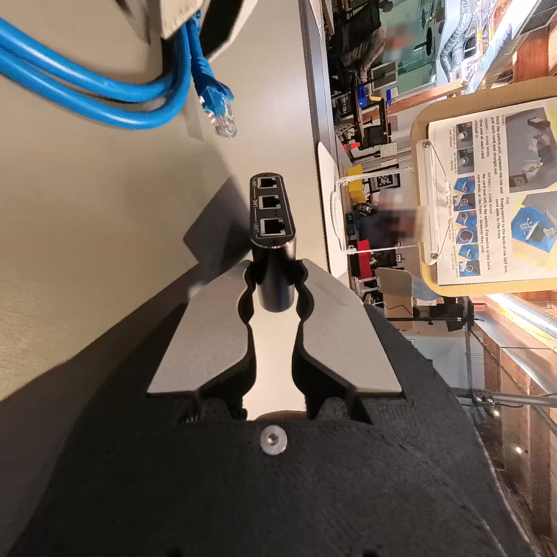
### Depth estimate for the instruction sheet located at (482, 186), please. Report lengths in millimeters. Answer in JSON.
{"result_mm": 393}

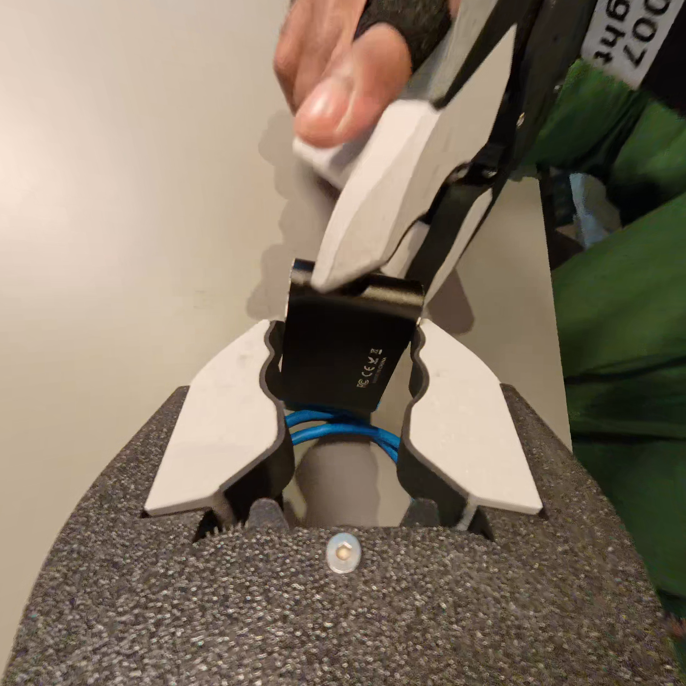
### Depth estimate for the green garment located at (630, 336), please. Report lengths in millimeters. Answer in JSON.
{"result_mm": 243}

